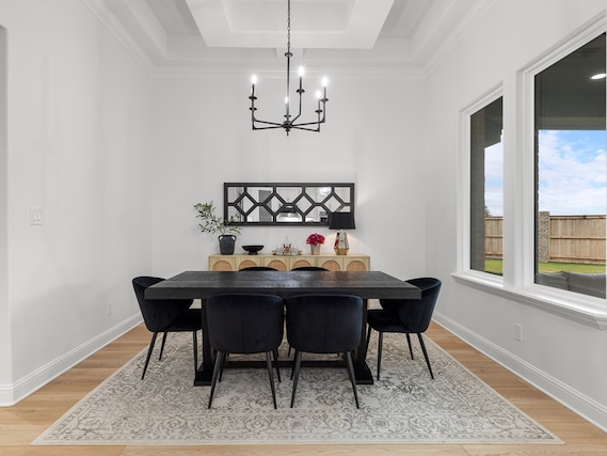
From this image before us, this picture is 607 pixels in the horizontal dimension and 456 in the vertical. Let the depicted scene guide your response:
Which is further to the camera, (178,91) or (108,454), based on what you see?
(178,91)

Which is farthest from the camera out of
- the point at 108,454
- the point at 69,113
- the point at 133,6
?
the point at 133,6

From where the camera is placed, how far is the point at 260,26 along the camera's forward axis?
12.8 ft

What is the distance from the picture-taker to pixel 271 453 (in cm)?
187

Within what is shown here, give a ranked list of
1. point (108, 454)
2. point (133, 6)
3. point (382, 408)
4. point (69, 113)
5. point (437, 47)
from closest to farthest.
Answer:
point (108, 454)
point (382, 408)
point (69, 113)
point (133, 6)
point (437, 47)

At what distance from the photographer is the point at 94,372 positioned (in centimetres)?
286

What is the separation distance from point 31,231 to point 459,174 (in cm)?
401

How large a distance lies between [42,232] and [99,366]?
1212 millimetres

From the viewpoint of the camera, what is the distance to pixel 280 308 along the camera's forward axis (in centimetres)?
231

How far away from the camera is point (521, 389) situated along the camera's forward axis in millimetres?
2640

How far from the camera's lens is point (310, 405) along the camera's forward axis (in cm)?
235

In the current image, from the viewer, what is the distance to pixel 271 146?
4.91 m

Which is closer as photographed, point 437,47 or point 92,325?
point 92,325

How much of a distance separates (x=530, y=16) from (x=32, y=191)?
3.90m

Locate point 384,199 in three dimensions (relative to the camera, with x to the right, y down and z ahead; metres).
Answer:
(1.11, -0.40, 4.98)

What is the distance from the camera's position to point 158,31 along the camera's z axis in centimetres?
429

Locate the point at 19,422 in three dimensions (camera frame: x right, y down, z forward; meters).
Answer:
(-1.70, 1.16, 2.11)

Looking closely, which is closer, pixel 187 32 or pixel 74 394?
pixel 74 394

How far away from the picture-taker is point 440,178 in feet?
14.8

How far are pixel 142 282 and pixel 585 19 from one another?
357 centimetres

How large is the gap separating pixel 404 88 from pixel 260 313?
404 cm

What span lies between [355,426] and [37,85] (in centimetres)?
318

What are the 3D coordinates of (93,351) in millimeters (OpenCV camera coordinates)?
(-1960, 1153, 3298)
